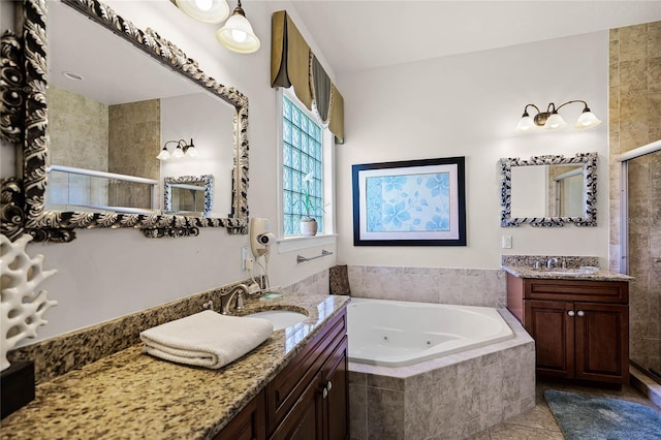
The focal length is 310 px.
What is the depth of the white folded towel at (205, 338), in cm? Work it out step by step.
Edge pixels: (139, 337), (272, 327)
Actual size ≈ 40.0 cm
Apparent size = √((272 − 139)² + (337 − 327)²) = 133 px
Depth = focal length × actual size / apparent size = 310 × 40.0 / 133 = 93.2 cm
